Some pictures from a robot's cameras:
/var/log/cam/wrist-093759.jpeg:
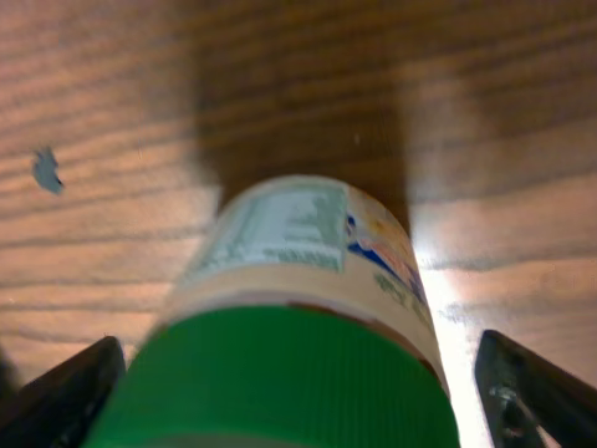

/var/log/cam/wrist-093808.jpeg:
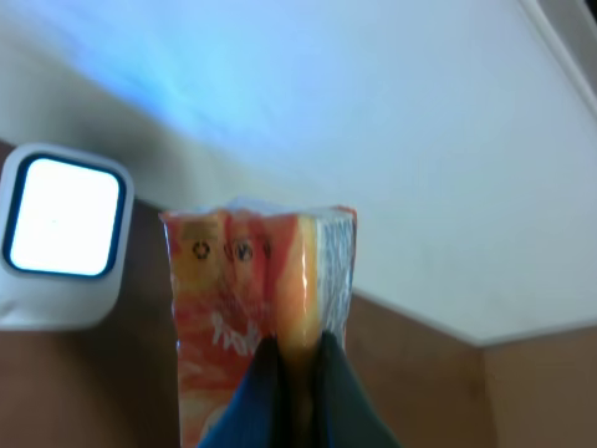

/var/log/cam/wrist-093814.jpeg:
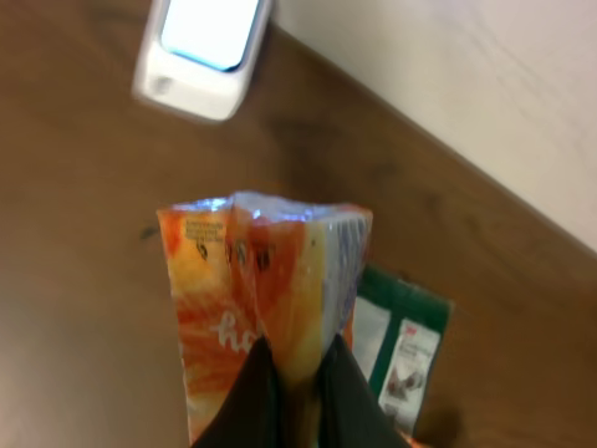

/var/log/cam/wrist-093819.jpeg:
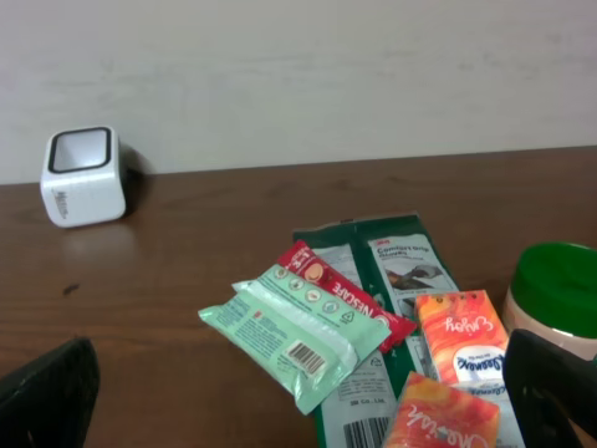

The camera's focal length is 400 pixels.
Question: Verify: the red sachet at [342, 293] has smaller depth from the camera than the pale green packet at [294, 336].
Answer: no

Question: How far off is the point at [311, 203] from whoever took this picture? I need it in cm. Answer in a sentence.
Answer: From the lens, the point at [311, 203] is about 51.5 centimetres away.

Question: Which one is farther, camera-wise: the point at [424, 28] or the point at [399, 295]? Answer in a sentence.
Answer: Of the point at [424, 28] and the point at [399, 295], the more distant from the viewpoint is the point at [424, 28].

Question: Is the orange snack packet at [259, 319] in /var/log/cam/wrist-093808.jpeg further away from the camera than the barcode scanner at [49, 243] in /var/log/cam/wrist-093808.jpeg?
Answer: no

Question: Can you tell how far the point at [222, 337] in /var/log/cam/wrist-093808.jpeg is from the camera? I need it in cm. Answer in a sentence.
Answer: From where the picture was taken, the point at [222, 337] in /var/log/cam/wrist-093808.jpeg is about 10.7 centimetres away.

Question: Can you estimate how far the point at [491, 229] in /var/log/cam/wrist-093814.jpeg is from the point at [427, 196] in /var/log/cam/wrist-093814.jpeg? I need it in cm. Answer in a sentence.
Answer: Taking depth into account, the point at [427, 196] in /var/log/cam/wrist-093814.jpeg and the point at [491, 229] in /var/log/cam/wrist-093814.jpeg are 12.1 centimetres apart.

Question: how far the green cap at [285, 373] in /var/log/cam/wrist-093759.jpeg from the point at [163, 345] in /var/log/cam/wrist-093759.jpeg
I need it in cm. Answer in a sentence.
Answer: The distance of the green cap at [285, 373] in /var/log/cam/wrist-093759.jpeg from the point at [163, 345] in /var/log/cam/wrist-093759.jpeg is about 2.3 centimetres.

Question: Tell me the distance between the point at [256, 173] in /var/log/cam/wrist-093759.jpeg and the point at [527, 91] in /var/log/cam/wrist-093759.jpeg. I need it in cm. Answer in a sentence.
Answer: The Euclidean distance from the point at [256, 173] in /var/log/cam/wrist-093759.jpeg to the point at [527, 91] in /var/log/cam/wrist-093759.jpeg measures 7.7 centimetres.

